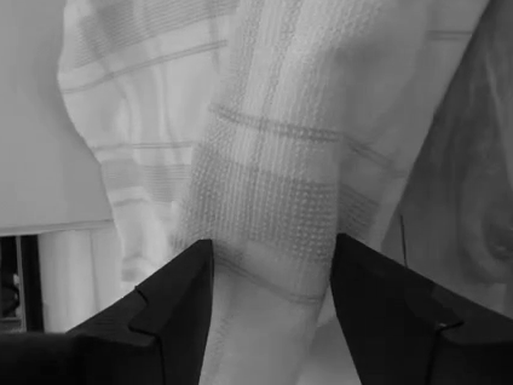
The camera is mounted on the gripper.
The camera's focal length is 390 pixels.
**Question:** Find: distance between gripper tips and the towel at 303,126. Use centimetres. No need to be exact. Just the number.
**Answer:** 4

